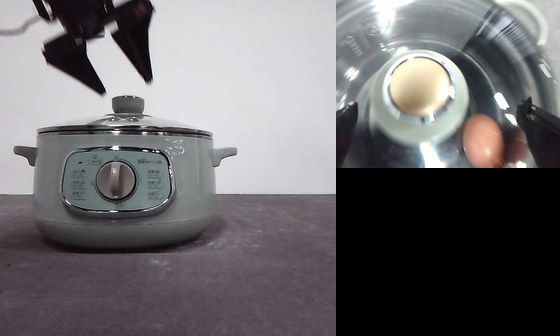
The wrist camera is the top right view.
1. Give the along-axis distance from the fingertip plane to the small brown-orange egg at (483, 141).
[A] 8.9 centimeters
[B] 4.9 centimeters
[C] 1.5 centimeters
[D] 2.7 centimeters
A
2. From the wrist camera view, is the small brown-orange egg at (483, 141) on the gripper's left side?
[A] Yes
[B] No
B
